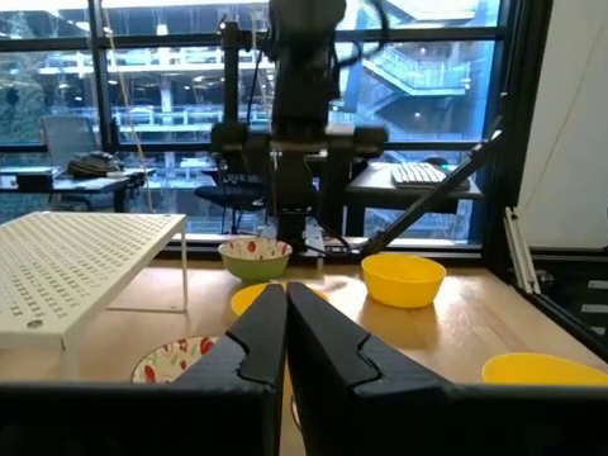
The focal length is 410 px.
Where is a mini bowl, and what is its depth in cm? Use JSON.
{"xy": [251, 261], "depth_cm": 62.6}
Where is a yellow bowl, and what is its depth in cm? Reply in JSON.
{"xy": [513, 367], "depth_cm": 37.8}
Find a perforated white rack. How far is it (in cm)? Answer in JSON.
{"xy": [9, 290], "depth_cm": 30.9}
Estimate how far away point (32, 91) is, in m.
3.151
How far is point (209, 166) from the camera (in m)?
3.261
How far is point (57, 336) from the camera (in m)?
0.247
